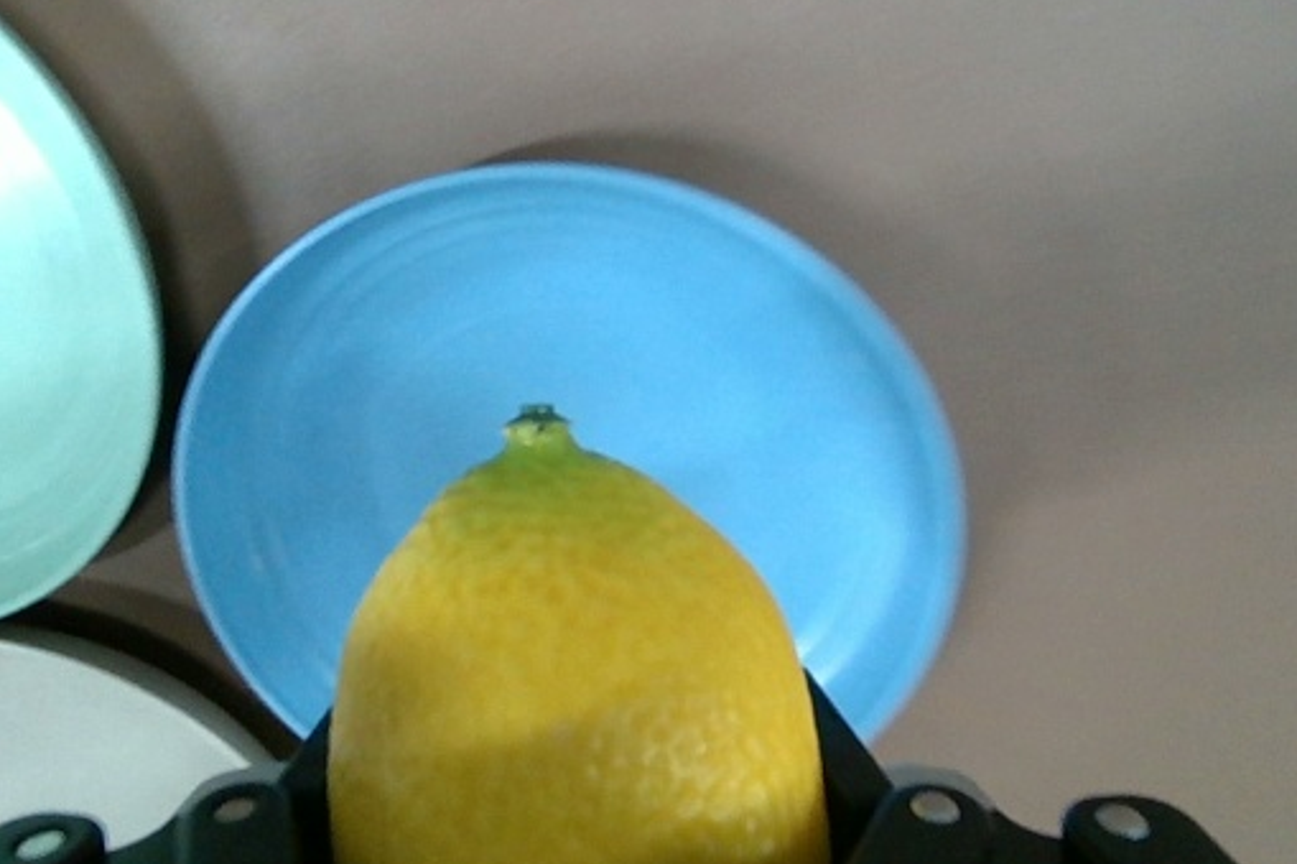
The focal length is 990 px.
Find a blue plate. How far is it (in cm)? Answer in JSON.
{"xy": [709, 355], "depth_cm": 24.8}
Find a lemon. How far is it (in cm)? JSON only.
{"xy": [574, 750], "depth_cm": 10.3}
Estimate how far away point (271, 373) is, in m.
0.253
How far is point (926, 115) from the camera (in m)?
0.228
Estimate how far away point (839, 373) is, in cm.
24.4
